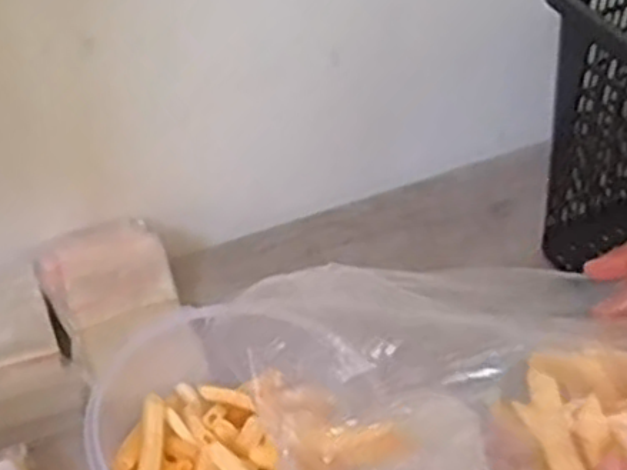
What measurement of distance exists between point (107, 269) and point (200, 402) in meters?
0.20

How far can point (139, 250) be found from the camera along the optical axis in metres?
0.86

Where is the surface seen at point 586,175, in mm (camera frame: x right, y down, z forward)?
(270, -58, 917)

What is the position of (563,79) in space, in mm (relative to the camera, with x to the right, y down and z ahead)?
(236, -147, 880)

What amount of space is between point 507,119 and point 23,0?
691 millimetres

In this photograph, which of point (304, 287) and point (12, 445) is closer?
point (304, 287)

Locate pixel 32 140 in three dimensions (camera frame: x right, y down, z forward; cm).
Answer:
(-26.1, -8.7, 81.5)

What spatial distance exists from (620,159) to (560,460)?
52.9 centimetres

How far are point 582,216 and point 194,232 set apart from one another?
0.42m

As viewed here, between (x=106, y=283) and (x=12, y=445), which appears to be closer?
(x=12, y=445)

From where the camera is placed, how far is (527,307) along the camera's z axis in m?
0.47

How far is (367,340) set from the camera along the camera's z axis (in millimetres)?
561

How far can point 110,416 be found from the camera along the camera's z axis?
77.1 centimetres

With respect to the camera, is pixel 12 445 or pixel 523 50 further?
pixel 523 50

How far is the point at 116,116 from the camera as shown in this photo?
864mm

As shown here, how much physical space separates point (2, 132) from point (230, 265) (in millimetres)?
273

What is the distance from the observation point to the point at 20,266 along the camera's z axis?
2.735 ft

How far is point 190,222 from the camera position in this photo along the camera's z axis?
1014 millimetres

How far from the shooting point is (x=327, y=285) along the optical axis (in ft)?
1.89

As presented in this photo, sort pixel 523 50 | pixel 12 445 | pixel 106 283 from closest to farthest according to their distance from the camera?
1. pixel 12 445
2. pixel 106 283
3. pixel 523 50

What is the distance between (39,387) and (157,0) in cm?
37.0

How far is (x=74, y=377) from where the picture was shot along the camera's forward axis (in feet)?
2.60

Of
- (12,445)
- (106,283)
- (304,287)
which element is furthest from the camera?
(106,283)
